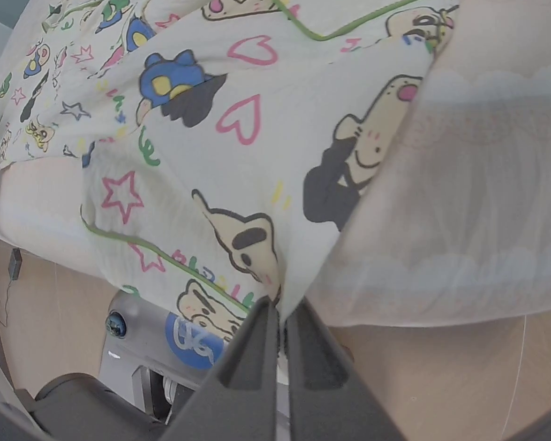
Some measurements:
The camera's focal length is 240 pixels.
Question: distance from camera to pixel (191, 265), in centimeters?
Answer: Close to 11.0 cm.

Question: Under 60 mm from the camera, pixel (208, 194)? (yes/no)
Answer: No

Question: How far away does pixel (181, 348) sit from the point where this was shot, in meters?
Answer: Looks like 0.322 m.

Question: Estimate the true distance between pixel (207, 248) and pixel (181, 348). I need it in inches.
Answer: Roughly 11.6 in.

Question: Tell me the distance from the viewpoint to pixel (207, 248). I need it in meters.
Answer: About 0.107 m.

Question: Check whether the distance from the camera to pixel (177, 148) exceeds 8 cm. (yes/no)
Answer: Yes

